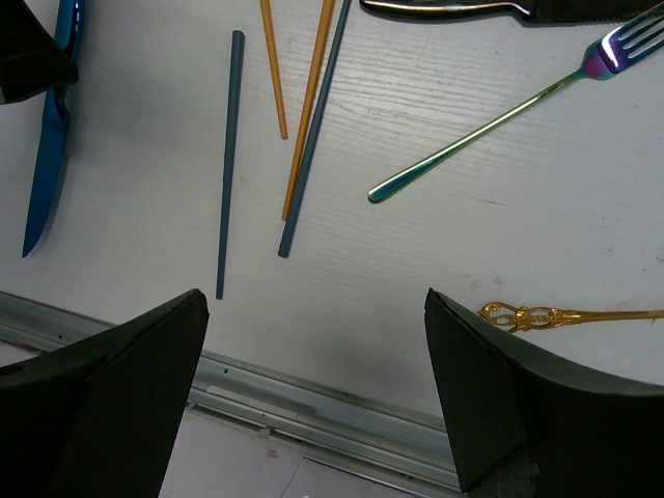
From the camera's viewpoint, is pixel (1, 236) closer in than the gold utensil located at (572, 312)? no
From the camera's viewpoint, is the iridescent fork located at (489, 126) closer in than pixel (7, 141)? yes
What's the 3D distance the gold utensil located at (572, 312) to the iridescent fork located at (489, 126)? 0.134 m
